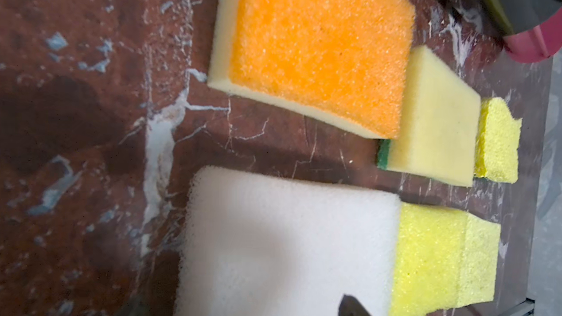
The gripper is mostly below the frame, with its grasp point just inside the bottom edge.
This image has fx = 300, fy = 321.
Is the yellow sponge located at 428,261 less than 0.1 m away from the gripper tips or not? True or false?
false
Along the approach direction, how far must the gripper still advance to reach the white sponge located at 276,261 in meters? Tell me briefly.
Still 0.018 m.
how far to strafe and how far to raise or lower to aim at the white sponge located at 276,261
(Unit: meters) Tell me briefly.
Slide 0.014 m right and 0.002 m up.
